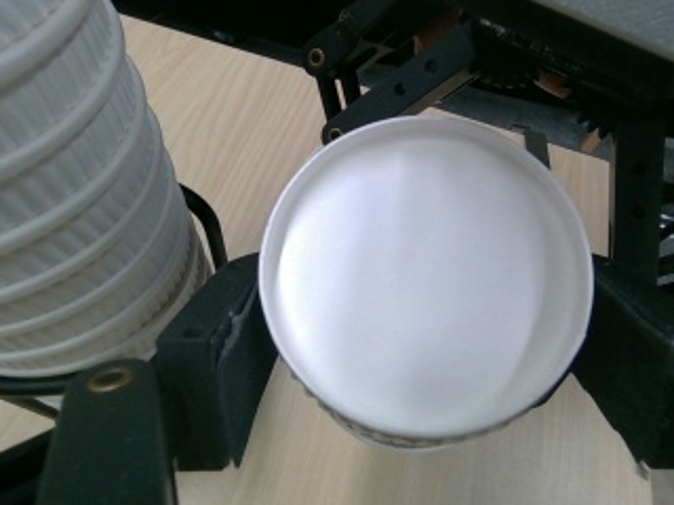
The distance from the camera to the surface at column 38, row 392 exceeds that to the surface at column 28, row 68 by 5.8 cm.
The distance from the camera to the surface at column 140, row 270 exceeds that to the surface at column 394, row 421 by 5.4 cm.
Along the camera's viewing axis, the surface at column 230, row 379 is 7.6 cm out.
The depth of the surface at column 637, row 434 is 7.3 cm.
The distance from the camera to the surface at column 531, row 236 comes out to 8.1 cm.
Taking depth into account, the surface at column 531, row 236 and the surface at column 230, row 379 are 5.8 cm apart.
